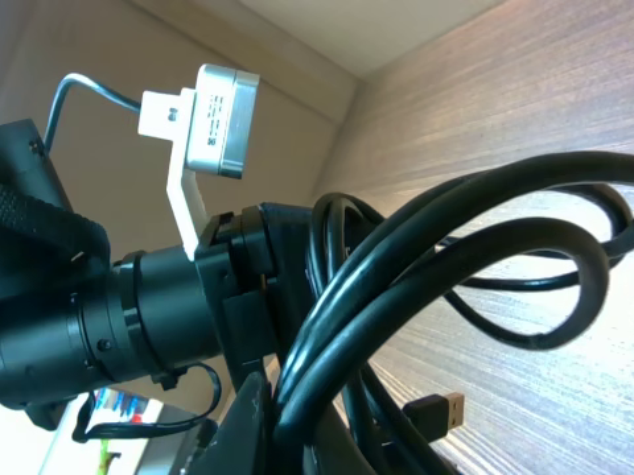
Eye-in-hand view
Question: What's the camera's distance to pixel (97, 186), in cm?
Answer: 77.4

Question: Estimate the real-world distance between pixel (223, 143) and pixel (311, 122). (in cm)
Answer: 76.9

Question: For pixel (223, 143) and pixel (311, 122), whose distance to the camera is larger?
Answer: pixel (311, 122)

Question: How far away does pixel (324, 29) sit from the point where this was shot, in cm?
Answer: 80.4

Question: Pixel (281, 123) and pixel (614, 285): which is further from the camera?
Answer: pixel (281, 123)

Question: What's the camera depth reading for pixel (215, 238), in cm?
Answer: 17.3

